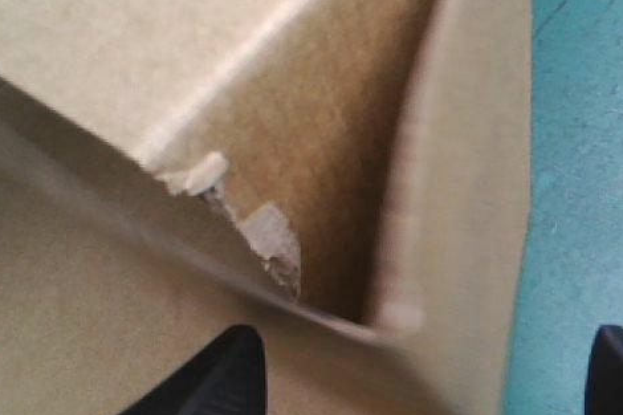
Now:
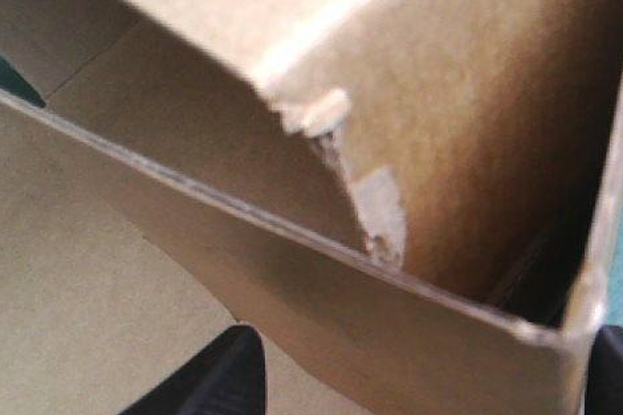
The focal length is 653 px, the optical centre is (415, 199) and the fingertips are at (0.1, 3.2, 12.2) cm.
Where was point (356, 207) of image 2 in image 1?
[248, 239]
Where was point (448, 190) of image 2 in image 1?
[336, 206]
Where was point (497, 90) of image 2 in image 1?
[369, 118]
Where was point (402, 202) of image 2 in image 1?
[292, 225]
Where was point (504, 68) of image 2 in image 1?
[372, 99]
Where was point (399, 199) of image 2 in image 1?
[289, 224]
